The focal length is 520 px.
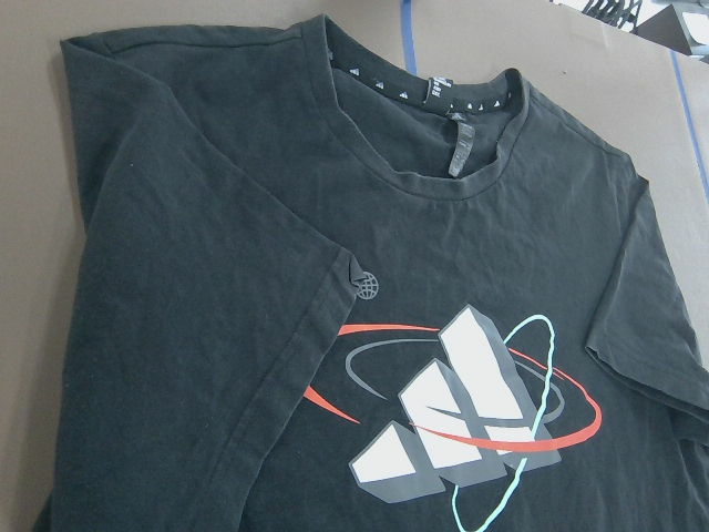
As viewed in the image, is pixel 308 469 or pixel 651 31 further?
pixel 651 31

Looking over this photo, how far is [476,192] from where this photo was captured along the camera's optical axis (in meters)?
0.385

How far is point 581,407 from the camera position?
1.278 ft

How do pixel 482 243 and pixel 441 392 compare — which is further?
pixel 482 243

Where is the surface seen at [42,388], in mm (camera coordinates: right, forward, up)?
(-140, 230, -53)

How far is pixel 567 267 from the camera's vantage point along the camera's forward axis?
0.419 meters

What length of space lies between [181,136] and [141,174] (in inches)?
1.31

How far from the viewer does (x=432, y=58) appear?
402 mm

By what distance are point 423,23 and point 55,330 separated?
1.109 ft

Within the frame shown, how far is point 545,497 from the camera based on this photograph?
35.2 cm

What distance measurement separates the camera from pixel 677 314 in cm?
45.2

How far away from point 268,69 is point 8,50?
0.446 ft

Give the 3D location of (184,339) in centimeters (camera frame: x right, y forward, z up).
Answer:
(-8.6, 26.0, -3.6)

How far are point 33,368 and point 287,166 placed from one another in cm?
16.9

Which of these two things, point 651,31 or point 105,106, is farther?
point 651,31

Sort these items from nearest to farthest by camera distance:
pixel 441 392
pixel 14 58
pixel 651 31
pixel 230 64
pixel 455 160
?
pixel 14 58 → pixel 230 64 → pixel 441 392 → pixel 455 160 → pixel 651 31

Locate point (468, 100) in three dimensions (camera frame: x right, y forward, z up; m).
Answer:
(0.088, 0.402, 0.132)

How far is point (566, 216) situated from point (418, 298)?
0.580ft

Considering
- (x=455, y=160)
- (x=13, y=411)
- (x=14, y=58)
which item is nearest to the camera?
(x=13, y=411)

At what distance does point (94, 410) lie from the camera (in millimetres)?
230

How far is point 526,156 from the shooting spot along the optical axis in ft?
1.398

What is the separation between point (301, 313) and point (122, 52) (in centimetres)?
17.1

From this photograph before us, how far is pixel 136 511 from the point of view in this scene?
0.228 metres
